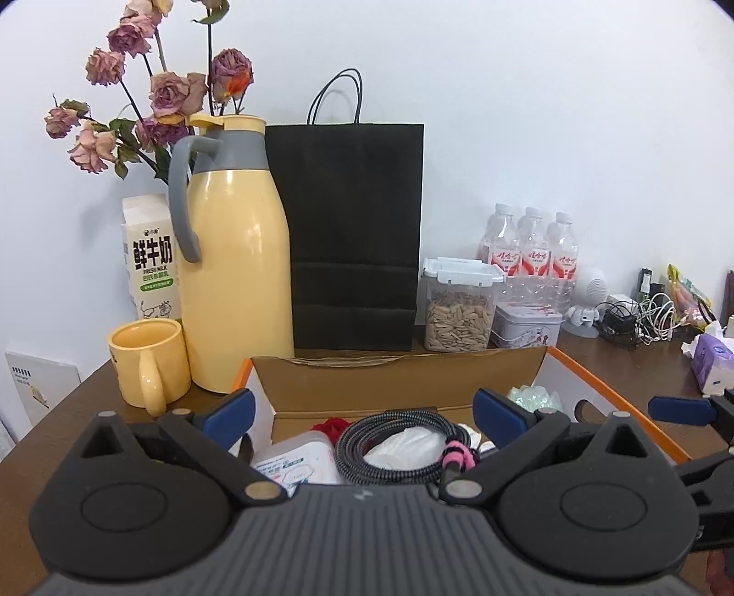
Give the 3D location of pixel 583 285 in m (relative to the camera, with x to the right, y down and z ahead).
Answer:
(0.409, -0.039, 0.547)

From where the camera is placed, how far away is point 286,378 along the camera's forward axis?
1.041 ft

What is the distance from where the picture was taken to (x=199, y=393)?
36.3 cm

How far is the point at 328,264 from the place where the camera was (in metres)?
0.477

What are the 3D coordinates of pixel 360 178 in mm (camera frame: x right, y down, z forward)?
(-6, -174, 442)

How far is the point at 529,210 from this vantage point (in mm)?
540

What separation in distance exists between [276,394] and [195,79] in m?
0.388

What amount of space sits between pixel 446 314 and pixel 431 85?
0.393m

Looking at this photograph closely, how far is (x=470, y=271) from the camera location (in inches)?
18.40

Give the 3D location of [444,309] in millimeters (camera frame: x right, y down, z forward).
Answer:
(113, 4, 477)

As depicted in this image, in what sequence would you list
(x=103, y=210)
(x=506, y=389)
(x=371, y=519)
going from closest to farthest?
(x=371, y=519)
(x=506, y=389)
(x=103, y=210)

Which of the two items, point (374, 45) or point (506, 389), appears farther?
point (374, 45)

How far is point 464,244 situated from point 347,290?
0.240m

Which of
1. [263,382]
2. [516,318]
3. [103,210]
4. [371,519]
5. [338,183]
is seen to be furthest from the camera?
[103,210]

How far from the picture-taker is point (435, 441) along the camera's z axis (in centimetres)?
21.9

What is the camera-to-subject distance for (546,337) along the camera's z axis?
1.609 ft

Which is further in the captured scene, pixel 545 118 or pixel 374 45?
pixel 545 118

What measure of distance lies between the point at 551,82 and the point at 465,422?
2.049 feet

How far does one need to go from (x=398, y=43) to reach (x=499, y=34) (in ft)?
0.657

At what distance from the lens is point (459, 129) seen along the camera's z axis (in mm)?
520

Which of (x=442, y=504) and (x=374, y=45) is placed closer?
(x=442, y=504)

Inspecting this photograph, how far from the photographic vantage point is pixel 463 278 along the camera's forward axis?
450 millimetres

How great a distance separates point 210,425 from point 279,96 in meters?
0.570
